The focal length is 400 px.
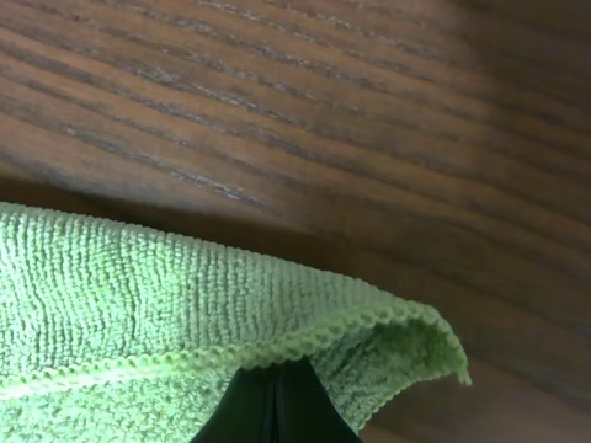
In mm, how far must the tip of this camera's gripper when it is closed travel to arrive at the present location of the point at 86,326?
46

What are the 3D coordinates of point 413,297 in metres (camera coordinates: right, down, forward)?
(0.028, 0.018, 0.098)

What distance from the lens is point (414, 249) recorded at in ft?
0.320

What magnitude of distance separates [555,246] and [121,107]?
4.32 inches

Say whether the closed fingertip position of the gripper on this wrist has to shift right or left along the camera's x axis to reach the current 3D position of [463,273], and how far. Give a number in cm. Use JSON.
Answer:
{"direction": "right", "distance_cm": 4.6}

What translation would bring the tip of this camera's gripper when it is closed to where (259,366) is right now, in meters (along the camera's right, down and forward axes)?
(-0.001, -0.007, -0.018)

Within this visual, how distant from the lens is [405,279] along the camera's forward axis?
0.098m

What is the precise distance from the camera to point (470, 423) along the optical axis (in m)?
0.099

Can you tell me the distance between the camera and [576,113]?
0.096 m

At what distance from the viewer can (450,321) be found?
0.098m

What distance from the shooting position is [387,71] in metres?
0.096

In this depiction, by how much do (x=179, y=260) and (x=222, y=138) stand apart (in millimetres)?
31

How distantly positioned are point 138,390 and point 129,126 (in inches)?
2.60

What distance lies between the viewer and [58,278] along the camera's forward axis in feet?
0.305

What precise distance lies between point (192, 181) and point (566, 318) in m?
0.095

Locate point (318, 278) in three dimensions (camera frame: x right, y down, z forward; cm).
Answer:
(0.5, 1.3, 9.0)

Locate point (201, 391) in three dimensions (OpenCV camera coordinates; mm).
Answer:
(-23, 42, 97)

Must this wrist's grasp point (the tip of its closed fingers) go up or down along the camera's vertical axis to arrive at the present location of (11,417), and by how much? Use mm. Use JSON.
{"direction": "down", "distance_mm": 17}

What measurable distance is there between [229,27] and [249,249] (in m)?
0.054

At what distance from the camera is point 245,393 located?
6.6 centimetres

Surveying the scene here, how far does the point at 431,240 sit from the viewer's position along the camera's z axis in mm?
97

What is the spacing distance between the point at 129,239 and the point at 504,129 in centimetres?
9.2
